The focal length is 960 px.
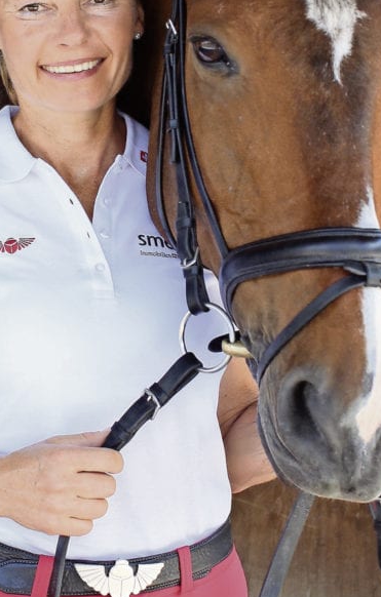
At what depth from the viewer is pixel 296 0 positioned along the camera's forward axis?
118 centimetres

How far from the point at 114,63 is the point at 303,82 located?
0.34 metres

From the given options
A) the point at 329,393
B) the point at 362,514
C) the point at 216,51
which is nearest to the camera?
the point at 329,393

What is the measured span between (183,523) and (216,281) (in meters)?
0.36

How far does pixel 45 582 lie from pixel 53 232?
453 mm

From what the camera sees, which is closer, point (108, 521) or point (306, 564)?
point (108, 521)

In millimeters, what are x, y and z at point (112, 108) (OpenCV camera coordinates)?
(-119, -290, 1456)

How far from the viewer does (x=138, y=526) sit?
1254 millimetres

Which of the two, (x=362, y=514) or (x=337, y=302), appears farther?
(x=362, y=514)

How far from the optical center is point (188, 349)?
133cm

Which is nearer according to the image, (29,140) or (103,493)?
(103,493)

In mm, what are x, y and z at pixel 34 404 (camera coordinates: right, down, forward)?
(-199, 136, 1231)

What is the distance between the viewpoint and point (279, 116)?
1.15 meters

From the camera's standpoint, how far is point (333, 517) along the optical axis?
331 cm

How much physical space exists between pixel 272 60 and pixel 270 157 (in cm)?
12

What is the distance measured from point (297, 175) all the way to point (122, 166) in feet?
1.26

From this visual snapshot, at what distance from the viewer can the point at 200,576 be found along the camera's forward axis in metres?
1.29

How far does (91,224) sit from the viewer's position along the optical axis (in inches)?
52.8

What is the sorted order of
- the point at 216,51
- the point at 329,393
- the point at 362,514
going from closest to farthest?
the point at 329,393 → the point at 216,51 → the point at 362,514

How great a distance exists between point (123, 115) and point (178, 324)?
1.30ft

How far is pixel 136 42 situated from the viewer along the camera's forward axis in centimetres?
160

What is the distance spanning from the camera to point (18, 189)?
1.33 m

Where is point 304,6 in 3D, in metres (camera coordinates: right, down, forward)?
(0.14, -0.36, 1.17)
